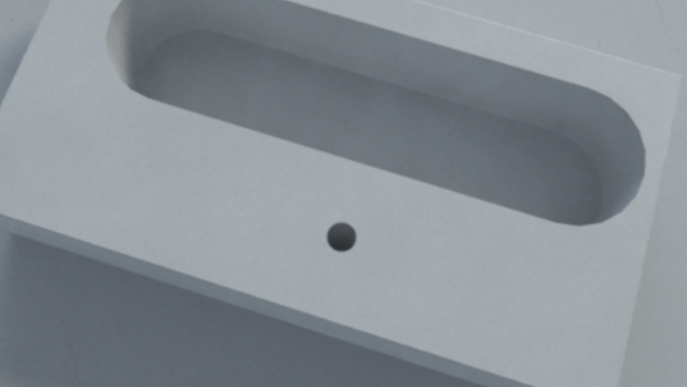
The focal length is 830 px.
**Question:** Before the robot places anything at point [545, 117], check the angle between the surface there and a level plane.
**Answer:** ~90°

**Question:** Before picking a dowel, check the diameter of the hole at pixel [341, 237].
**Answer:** ~0.9 centimetres

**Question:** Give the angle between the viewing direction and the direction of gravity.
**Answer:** ~15°

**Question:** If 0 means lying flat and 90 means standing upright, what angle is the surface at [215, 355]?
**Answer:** ~0°

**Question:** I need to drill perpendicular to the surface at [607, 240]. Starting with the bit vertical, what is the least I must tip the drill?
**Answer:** ~0°

